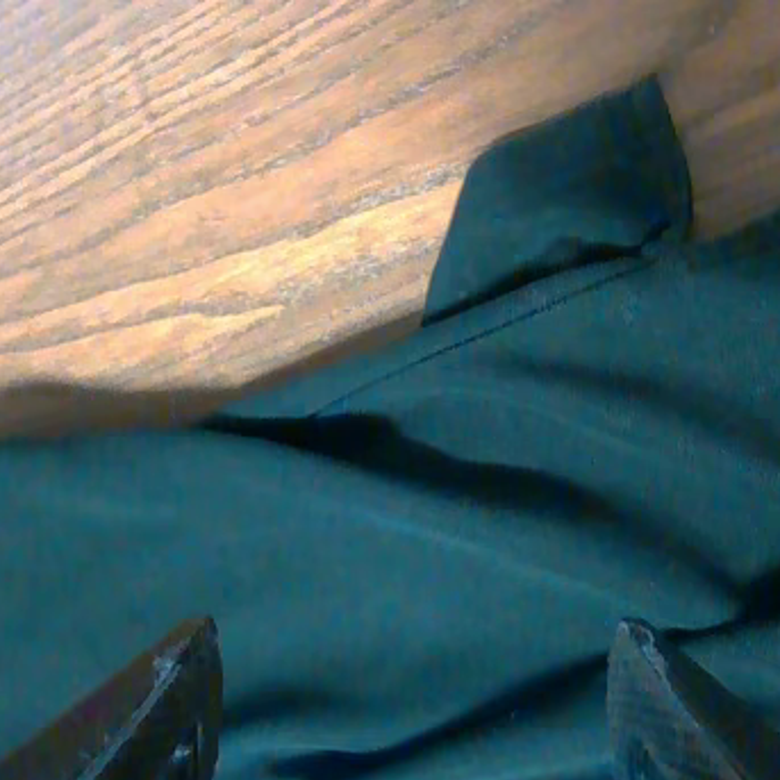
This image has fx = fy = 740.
Operator: Relative to the gripper, how far over to the left or right is the fabric @ (674, 435), in m? Number only. Positive means right.
Robot: 0.071
Operator: Quick one: depth of the fabric @ (674, 435), in m? Number only.
Robot: 0.205
